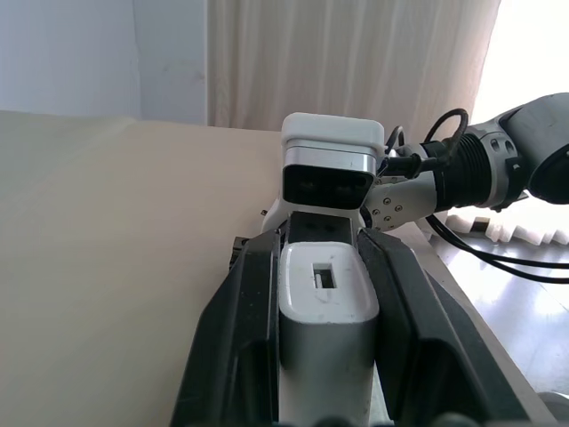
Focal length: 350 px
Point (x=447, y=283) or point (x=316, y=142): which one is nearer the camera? point (x=316, y=142)
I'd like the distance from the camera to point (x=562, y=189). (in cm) roughly 24.3 centimeters
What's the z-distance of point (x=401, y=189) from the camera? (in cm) roughly 26.1 centimeters
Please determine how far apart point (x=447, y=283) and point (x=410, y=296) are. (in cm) roughly 23.7 centimeters
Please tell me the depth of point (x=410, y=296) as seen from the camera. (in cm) roughly 6.5 centimeters
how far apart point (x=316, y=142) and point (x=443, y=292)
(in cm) roughly 10.4 centimeters
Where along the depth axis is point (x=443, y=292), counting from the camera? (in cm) roughly 6.8 centimeters
